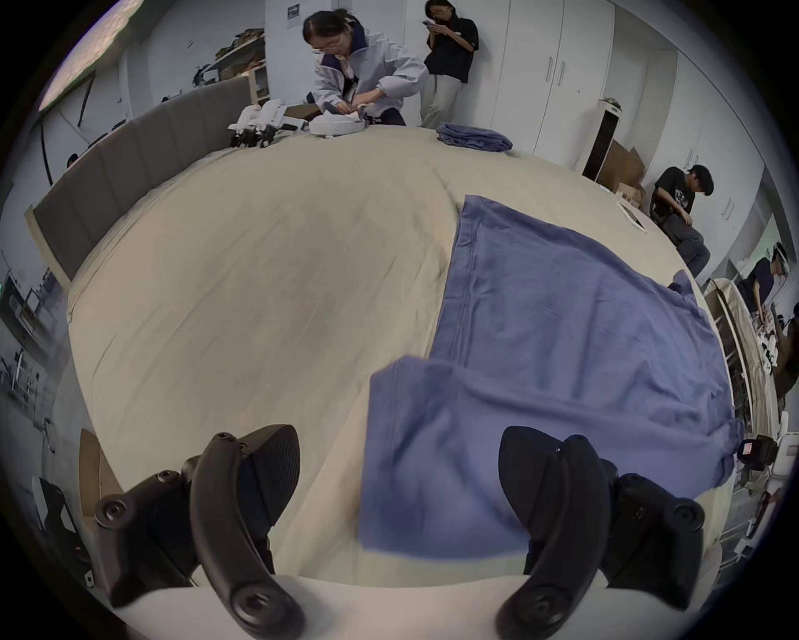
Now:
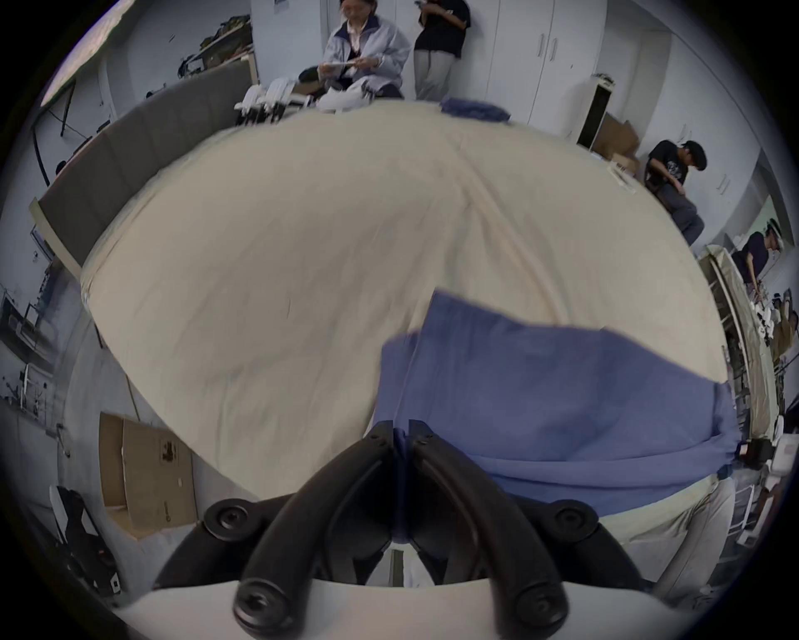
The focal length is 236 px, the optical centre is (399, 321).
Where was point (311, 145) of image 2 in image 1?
[286, 179]
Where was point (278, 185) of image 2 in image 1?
[236, 231]
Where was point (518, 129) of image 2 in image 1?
[520, 159]
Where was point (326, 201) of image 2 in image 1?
[273, 260]
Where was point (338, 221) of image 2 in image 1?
[277, 290]
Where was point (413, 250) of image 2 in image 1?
[349, 341]
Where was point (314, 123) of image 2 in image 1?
[301, 150]
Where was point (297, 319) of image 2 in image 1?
[217, 417]
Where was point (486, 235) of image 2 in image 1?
[452, 318]
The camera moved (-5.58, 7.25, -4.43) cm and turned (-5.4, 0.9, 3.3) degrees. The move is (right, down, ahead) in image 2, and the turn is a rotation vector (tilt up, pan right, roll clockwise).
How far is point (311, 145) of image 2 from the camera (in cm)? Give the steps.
Match in image 1: (286, 179)
Lens distortion: too large to triangulate
Estimated depth ≈ 38.1 cm
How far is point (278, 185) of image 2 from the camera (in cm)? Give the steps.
Match in image 1: (236, 231)
Lens distortion: too large to triangulate
Estimated depth ≈ 29.9 cm
